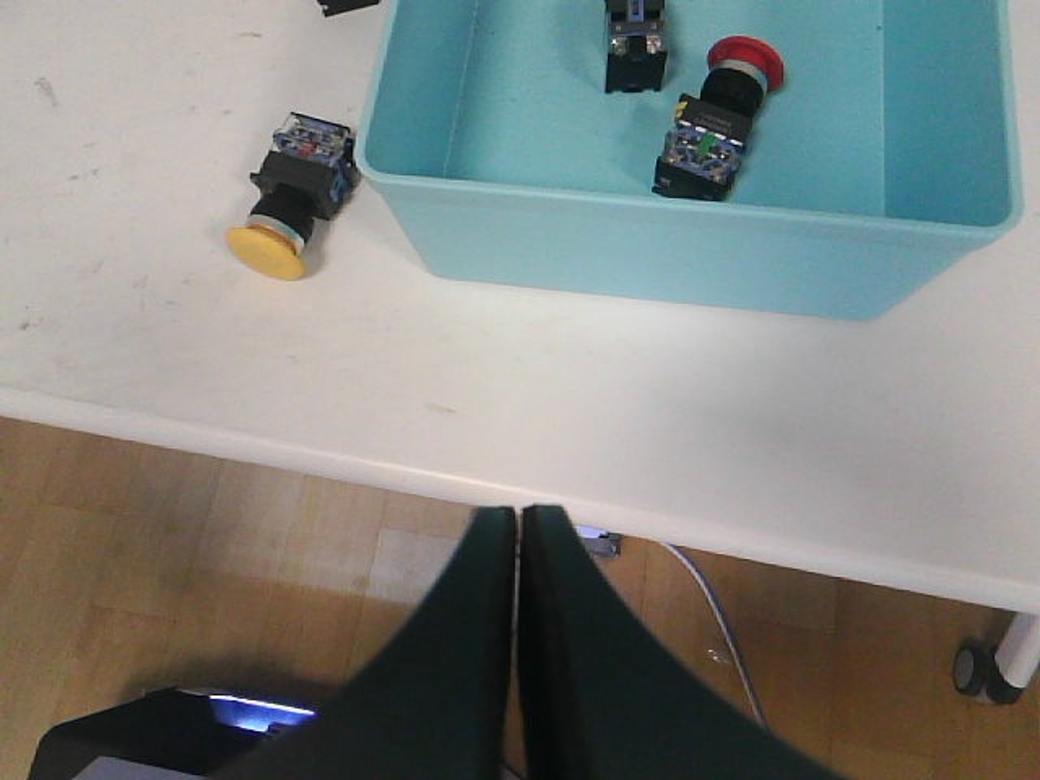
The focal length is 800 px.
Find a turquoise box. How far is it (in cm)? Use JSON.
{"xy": [511, 169], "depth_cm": 40.6}
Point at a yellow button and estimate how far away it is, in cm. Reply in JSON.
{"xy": [268, 252], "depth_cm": 37.2}
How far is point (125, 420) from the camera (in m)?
0.376
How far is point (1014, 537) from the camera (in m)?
0.335
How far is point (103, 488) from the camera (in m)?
1.144
